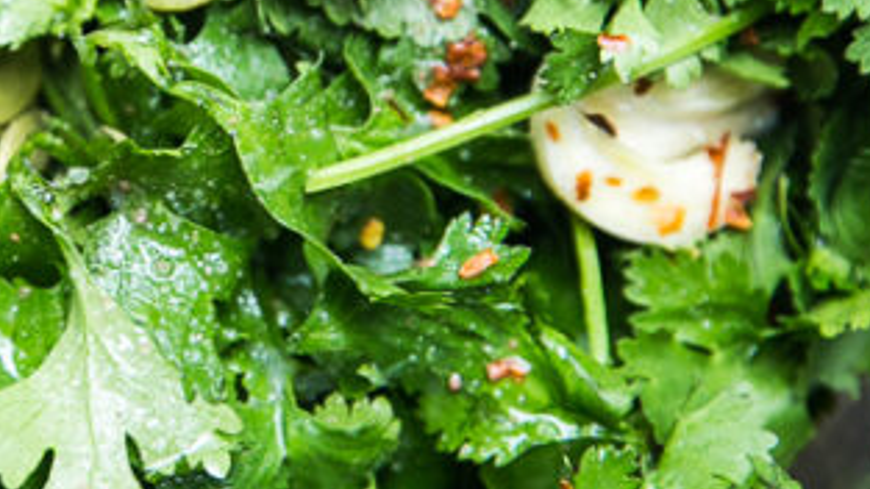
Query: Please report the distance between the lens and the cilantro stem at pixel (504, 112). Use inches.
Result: I'd estimate 16.4 inches.
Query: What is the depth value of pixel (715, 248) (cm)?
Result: Approximately 42.3 centimetres.
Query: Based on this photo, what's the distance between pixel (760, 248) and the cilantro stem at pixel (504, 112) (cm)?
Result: Close to 3.4 centimetres.
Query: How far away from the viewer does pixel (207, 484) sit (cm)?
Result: About 40.9 centimetres.
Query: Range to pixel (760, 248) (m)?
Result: Maybe 0.425 metres.
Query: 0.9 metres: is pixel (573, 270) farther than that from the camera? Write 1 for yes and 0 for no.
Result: 0
